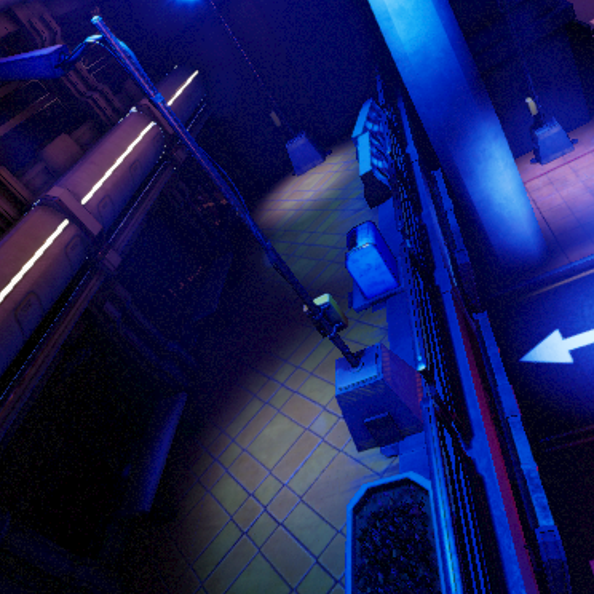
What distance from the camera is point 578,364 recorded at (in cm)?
1149

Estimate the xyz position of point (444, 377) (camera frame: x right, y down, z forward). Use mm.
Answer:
(1828, 1020, 6309)

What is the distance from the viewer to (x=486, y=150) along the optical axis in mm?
12490

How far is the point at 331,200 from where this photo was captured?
47.0 feet

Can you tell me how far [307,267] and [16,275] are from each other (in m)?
6.38

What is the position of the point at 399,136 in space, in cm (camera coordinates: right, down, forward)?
(269, -416, 1379)

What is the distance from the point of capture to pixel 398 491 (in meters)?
5.45

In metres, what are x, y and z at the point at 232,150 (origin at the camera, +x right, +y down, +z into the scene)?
(-2.30, -5.09, 18.43)

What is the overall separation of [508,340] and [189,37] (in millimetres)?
13103

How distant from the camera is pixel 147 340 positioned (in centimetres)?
1085

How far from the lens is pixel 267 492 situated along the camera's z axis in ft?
24.6

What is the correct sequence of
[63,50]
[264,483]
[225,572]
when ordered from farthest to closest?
[264,483] → [225,572] → [63,50]

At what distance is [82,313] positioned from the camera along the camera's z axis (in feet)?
31.4

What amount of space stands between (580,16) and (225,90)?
62.8 ft

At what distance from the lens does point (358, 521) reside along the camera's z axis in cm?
544

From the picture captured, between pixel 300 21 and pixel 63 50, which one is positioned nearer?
pixel 63 50

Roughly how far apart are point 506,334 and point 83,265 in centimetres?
1028

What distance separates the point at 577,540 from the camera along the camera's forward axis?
8.86 metres

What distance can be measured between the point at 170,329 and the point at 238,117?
8846mm

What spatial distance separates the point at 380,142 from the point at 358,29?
16.9ft

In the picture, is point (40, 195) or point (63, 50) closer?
point (63, 50)

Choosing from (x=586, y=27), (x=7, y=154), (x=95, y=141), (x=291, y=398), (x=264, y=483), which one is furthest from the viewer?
(x=586, y=27)

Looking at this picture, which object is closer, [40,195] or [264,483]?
[264,483]
